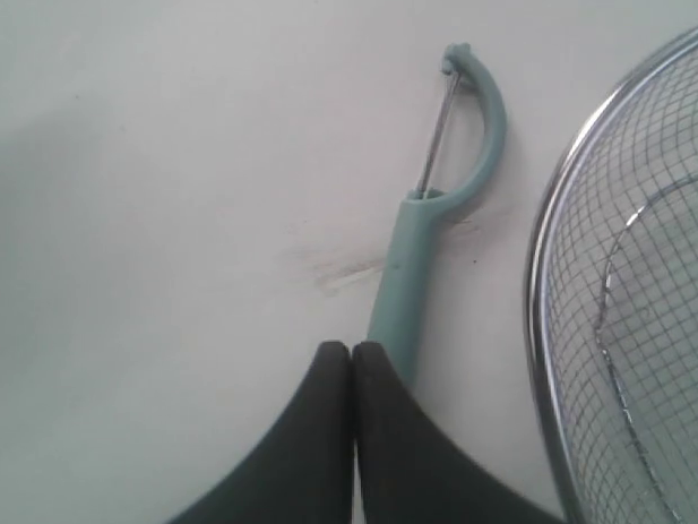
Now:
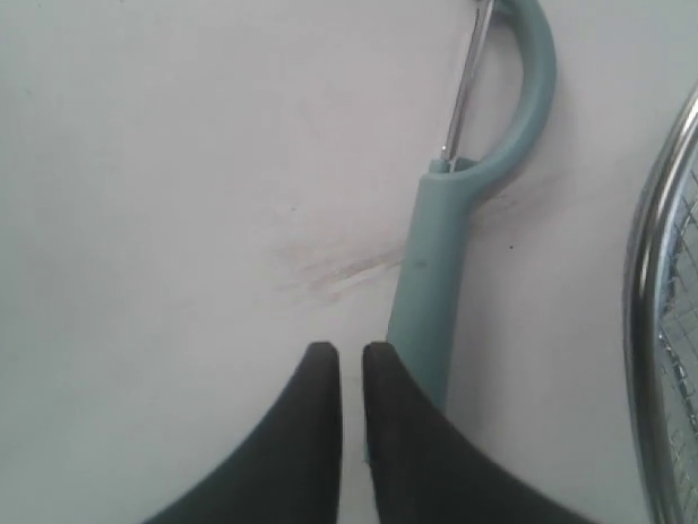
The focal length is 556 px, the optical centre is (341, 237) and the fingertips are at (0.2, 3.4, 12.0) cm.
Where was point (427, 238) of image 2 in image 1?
[401, 247]
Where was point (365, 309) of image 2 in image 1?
[357, 302]
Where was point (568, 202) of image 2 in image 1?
[519, 228]
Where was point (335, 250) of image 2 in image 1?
[335, 255]
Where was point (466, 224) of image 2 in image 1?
[436, 240]
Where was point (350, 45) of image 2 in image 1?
[351, 104]
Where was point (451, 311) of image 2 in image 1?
[419, 305]
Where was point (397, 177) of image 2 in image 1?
[383, 201]
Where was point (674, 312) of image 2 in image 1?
[607, 322]
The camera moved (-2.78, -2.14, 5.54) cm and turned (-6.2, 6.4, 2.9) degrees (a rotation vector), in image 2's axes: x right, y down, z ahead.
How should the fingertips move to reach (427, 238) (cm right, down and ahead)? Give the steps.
Same point in image 1: (401, 247)
Lens distortion: small
Corrected for the turn = (401, 247) rotated by (6.2, -6.4, -2.9) degrees = (338, 185)
Parallax in x = 338 - 427 = -89 px
Pixels from centre = 338 - 341 = -3 px
Depth = (focal length * move right - pixels from centre * move ahead) / parallax = (556 * (-2.78) - (-3) * 5.54) / (-89) = (-1545.68 - (-16.62)) / (-89) = -1529.06 / (-89) = 17.2 cm
Right of the camera = (x - centre x) * depth / focal length = (427 - 341) * 17.2 / 556 = 2.7 cm
Down from the camera = (y - centre y) * depth / focal length = (238 - 237) * 17.2 / 556 = 0.0 cm
From the fingertips = (right, down, depth) - fingertips = (2.7, 0.0, 17.2) - (0.2, 3.4, 12.0) = (2.5, -3.4, 5.2) cm
Between the fingers? no
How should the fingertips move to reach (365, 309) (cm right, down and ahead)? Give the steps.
Same point in image 1: (357, 302)
Lens distortion: small
Corrected for the turn = (357, 302) rotated by (6.2, -6.4, -2.9) degrees = (297, 242)
Parallax in x = 297 - 365 = -68 px
Pixels from centre = 297 - 341 = -44 px
Depth = (focal length * move right - pixels from centre * move ahead) / parallax = (556 * (-2.78) - (-44) * 5.54) / (-68) = (-1545.68 - (-243.76)) / (-68) = -1301.92 / (-68) = 19.1 cm
Right of the camera = (x - centre x) * depth / focal length = (365 - 341) * 19.1 / 556 = 0.8 cm
Down from the camera = (y - centre y) * depth / focal length = (309 - 237) * 19.1 / 556 = 2.5 cm
From the fingertips = (right, down, depth) - fingertips = (0.8, 2.5, 19.1) - (0.2, 3.4, 12.0) = (0.6, -0.9, 7.1) cm
Between the fingers? no
